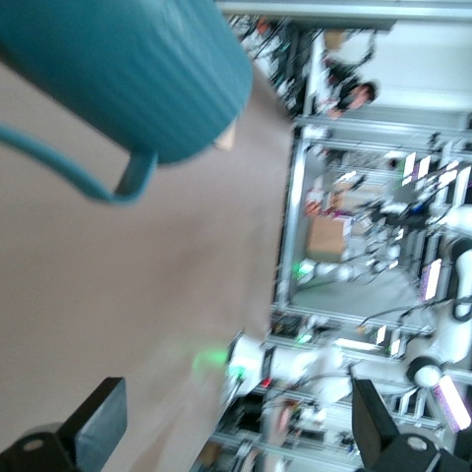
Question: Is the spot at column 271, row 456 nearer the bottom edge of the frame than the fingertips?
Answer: Yes.

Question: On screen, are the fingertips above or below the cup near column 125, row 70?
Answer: In the picture, the fingertips are below the cup near column 125, row 70.

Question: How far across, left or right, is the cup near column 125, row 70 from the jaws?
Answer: 3.9 cm to the left, more or less.

